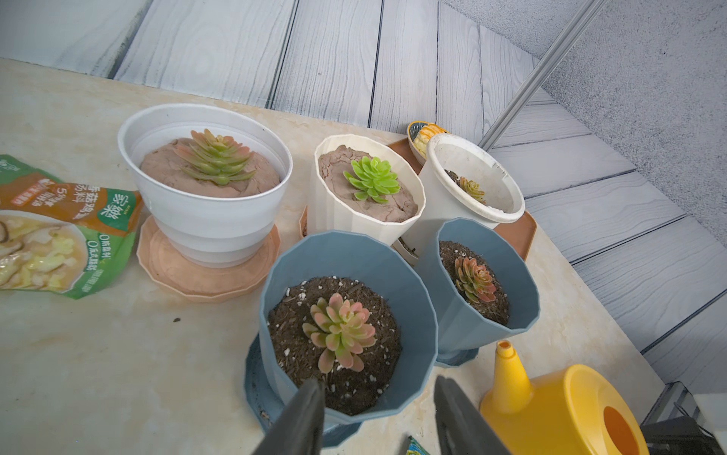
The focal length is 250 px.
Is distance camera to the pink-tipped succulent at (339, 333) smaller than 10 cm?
No
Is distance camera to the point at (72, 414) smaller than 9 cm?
No
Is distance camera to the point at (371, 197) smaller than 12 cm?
No
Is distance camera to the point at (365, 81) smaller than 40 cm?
No
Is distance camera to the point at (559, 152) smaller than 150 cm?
Yes
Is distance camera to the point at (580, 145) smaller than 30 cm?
No
